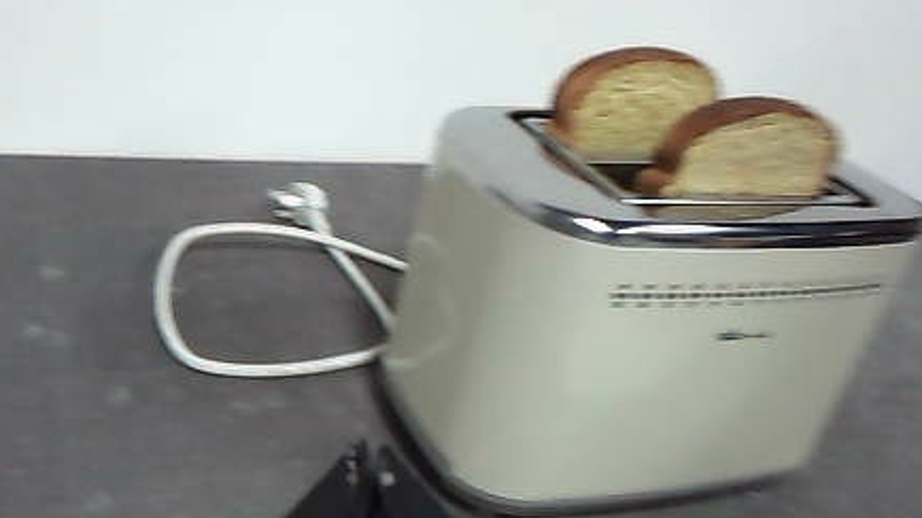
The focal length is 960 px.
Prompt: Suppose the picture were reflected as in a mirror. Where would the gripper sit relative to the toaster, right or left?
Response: Right

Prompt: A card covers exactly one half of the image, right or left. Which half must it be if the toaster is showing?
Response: Left

